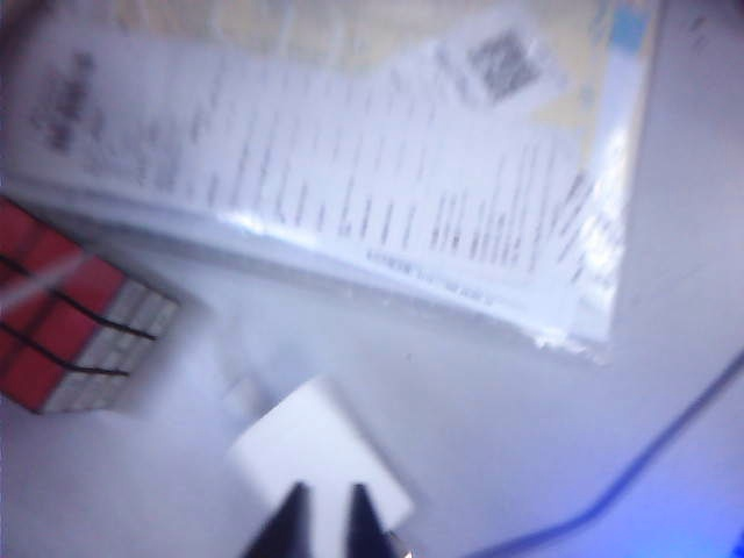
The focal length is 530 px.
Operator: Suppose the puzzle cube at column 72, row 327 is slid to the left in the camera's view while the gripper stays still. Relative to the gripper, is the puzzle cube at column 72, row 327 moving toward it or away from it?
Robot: away from it
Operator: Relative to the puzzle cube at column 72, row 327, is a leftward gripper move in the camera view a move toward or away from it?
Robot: toward
